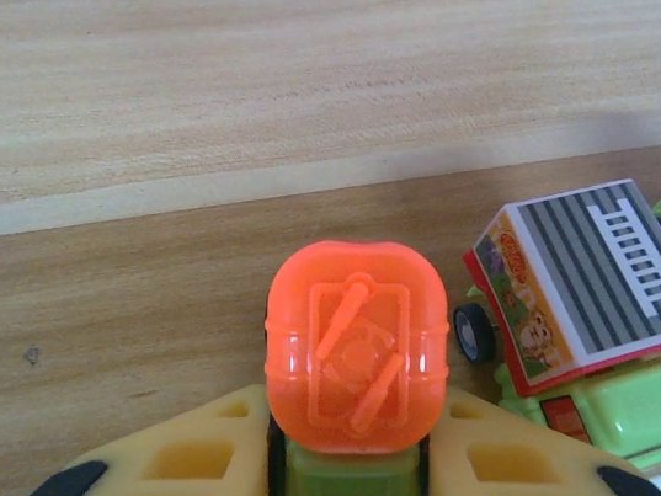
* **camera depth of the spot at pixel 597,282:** 7.6 centimeters
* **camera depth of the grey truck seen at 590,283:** 7.5 centimeters
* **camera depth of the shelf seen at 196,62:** 14.2 centimeters
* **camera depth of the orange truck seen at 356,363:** 6.4 centimeters
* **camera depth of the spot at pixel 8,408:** 10.0 centimeters
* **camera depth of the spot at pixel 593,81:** 14.3 centimeters
